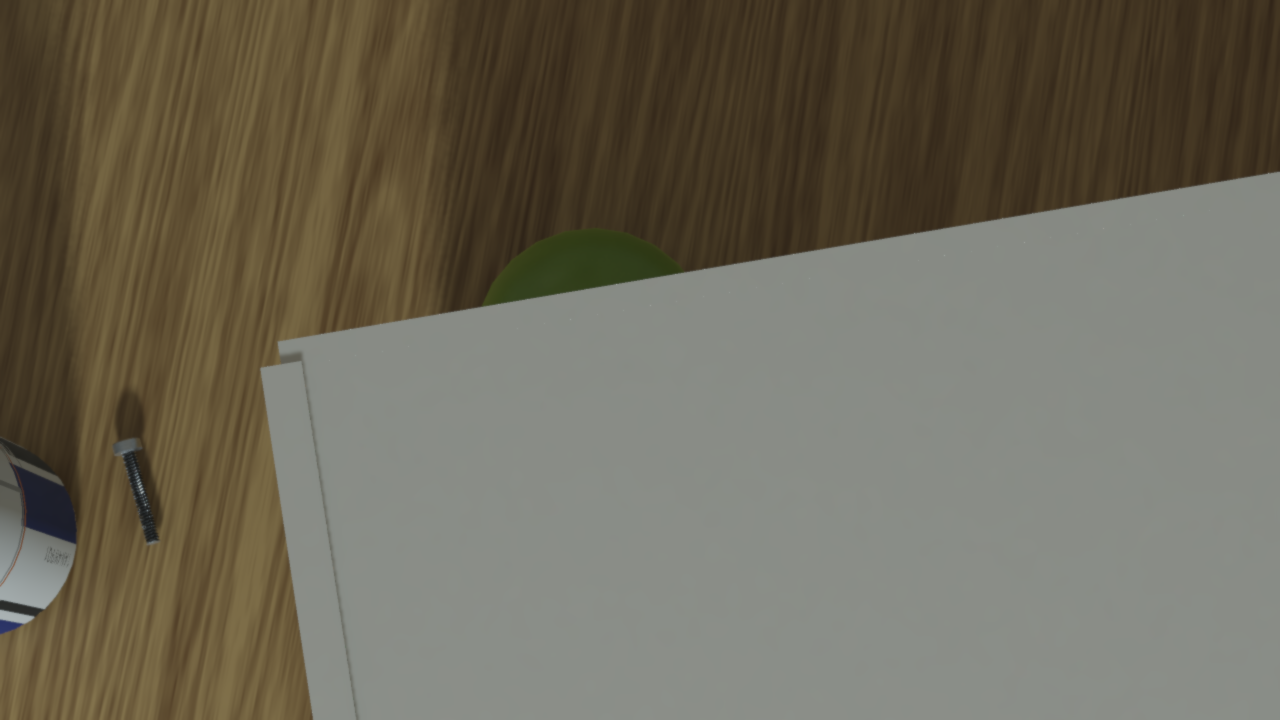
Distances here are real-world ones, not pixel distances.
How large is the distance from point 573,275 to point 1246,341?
0.902ft

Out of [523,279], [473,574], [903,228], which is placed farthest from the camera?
[903,228]

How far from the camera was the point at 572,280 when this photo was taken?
0.61 metres

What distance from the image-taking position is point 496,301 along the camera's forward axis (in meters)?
0.62

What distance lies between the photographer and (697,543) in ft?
1.16

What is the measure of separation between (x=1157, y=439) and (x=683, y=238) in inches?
12.64

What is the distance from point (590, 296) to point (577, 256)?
0.26m

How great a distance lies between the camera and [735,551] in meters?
0.35

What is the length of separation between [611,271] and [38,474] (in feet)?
0.51

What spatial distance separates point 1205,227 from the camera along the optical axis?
1.183ft

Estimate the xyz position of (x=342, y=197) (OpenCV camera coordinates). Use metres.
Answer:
(-0.081, -0.044, 0.669)

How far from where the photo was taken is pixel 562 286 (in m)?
0.61

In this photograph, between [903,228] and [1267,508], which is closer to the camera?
[1267,508]

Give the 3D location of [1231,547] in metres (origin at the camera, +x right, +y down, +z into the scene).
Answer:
(0.085, 0.027, 0.354)

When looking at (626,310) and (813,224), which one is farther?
(813,224)

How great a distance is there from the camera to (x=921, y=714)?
35.0 cm

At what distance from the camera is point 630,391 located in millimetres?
357

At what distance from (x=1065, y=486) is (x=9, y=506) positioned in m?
0.31

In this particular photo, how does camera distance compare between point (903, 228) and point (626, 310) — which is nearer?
point (626, 310)

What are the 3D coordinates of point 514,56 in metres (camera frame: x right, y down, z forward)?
(-0.035, -0.084, 0.675)

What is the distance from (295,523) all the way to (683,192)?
32.9 centimetres

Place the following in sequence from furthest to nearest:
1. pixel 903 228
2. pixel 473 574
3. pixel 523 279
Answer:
pixel 903 228 > pixel 523 279 > pixel 473 574

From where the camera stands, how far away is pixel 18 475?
59.7 cm
